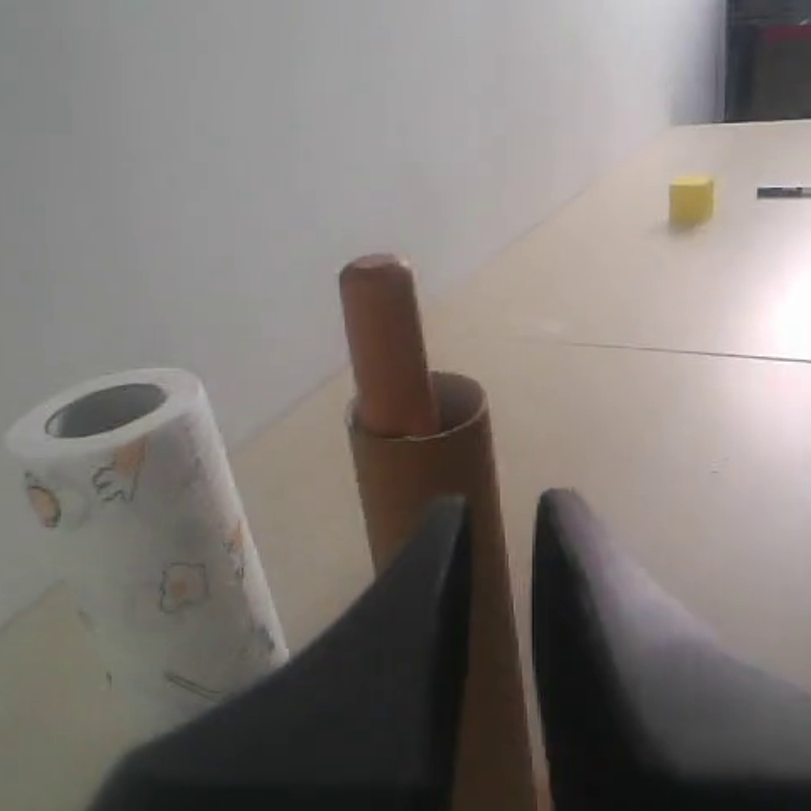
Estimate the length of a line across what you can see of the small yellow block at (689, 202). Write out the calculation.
Real size ≈ 7.2 cm
Opposite edges: (669, 202), (713, 202)
Apparent size = 713 − 669 = 44 px
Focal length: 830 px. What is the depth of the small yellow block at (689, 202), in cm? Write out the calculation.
Depth = focal length × real size ÷ apparent size = 830 × 7.2 ÷ 44 = 135.8 cm
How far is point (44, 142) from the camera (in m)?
0.611
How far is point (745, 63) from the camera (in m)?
3.168
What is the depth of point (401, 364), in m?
0.259
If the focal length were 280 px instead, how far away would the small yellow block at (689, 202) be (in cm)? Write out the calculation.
Depth = focal length × real size ÷ apparent size = 280 × 7.2 ÷ 44 = 45.8 cm
